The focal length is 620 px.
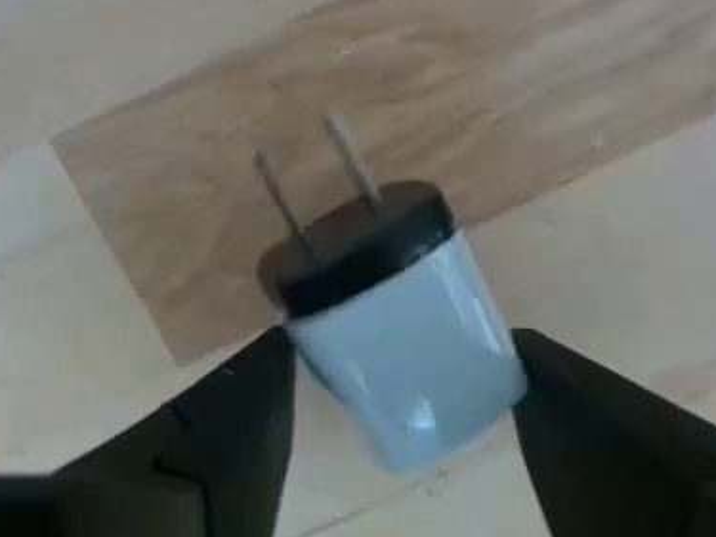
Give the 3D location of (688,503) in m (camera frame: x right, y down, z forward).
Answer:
(0.031, 0.022, 0.060)

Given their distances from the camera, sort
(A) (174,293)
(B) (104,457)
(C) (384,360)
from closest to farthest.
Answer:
1. (B) (104,457)
2. (C) (384,360)
3. (A) (174,293)

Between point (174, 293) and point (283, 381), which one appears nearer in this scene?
point (283, 381)

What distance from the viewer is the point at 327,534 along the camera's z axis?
0.411 ft

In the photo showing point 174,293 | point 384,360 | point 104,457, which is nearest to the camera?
point 104,457

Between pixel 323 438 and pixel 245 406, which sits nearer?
pixel 245 406

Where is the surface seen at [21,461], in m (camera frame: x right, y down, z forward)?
(-0.063, 0.036, 0.116)

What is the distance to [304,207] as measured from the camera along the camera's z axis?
0.360 ft

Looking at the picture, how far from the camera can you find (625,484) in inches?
2.78

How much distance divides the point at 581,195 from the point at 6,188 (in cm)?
10.2

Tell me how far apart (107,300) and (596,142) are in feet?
0.303

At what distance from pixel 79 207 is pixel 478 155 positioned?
0.232 feet

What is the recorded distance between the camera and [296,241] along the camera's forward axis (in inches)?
4.13

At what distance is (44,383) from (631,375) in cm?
11.2

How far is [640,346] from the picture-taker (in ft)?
0.401

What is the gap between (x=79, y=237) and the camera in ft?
0.351

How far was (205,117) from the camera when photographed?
10.4cm

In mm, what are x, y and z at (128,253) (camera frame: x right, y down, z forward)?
(-41, -3, 109)

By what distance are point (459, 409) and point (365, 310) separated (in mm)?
20

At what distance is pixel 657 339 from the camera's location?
4.80 inches

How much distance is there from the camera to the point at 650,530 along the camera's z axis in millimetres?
66

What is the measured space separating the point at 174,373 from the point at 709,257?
103mm

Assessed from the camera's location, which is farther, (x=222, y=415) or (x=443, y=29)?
(x=443, y=29)
